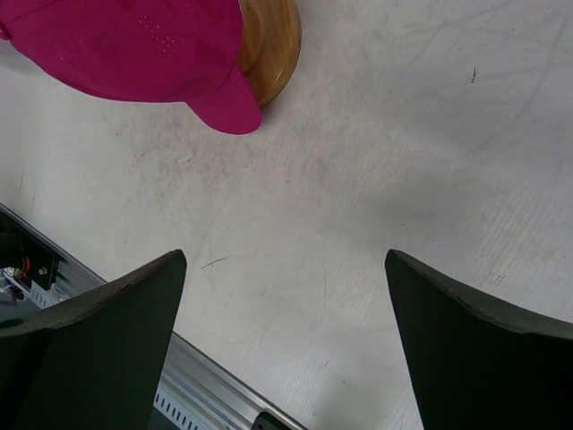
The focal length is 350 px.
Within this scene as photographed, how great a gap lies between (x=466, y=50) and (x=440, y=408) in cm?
30.8

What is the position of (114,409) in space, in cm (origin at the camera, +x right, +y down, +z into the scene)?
(-4.6, 5.0, 9.1)

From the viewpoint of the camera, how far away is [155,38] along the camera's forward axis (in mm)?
220

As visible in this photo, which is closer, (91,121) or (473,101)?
(473,101)

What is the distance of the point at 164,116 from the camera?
45.1cm

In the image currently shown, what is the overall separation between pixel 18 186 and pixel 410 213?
2.142 feet

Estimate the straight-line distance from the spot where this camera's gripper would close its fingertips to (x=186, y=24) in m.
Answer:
0.172

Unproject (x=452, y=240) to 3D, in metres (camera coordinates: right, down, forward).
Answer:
(0.154, 0.020, 0.325)

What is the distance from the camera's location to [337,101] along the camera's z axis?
35.5 cm

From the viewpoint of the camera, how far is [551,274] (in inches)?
11.64

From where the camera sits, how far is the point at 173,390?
49.8 cm

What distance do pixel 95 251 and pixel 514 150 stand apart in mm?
559

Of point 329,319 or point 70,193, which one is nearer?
point 329,319

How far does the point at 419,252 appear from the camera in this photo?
1.112 feet

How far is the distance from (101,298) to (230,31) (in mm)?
221

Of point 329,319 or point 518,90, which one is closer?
point 518,90

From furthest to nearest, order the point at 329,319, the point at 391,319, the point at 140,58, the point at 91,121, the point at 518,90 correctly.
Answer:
the point at 91,121 → the point at 329,319 → the point at 391,319 → the point at 518,90 → the point at 140,58

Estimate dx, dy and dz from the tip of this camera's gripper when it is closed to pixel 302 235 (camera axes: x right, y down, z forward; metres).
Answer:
(0.018, 0.000, 0.239)

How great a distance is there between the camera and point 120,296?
0.095 meters

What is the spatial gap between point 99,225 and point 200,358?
25.2cm

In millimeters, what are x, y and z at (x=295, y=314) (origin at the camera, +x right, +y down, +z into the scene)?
(10, 110, 403)

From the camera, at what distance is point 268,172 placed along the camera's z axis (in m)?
0.397

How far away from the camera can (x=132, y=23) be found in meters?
0.210

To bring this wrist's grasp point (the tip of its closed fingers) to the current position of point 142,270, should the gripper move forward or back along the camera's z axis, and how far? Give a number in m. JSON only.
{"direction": "back", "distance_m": 0.033}

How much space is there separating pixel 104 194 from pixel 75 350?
49.9cm

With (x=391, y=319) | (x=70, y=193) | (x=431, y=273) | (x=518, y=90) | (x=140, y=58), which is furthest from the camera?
(x=70, y=193)

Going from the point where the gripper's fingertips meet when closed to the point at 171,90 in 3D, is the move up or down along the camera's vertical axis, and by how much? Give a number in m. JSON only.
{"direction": "up", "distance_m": 0.112}
